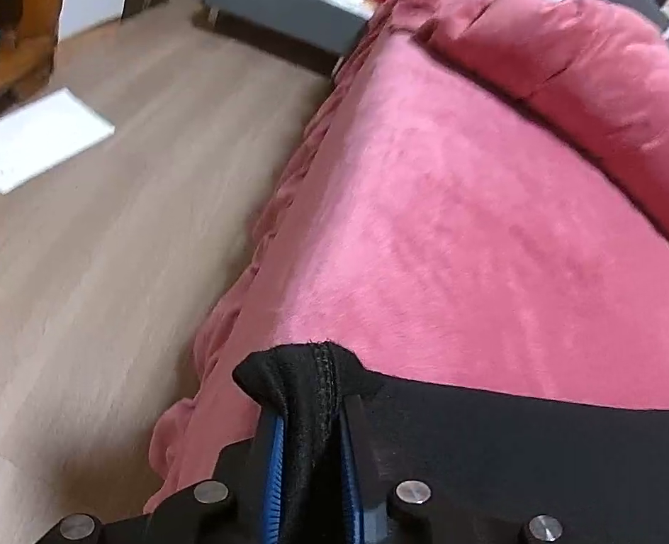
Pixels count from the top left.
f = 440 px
Q: What depth would a depth sensor at the camera report for the fabric at (568,469)? (in millimetres) Reply in plain English. If something is missing from the image, reply "N/A".
A: The camera sees the fabric at (568,469) at a depth of 166 mm.
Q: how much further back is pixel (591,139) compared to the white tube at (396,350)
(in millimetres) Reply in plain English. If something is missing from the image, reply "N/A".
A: N/A
Q: What depth would a depth sensor at the camera report for pixel (95,159)? (in millimetres) Reply in plain English.
A: The z-distance from the camera to pixel (95,159) is 799 mm.
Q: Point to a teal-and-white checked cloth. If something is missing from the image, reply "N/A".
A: N/A
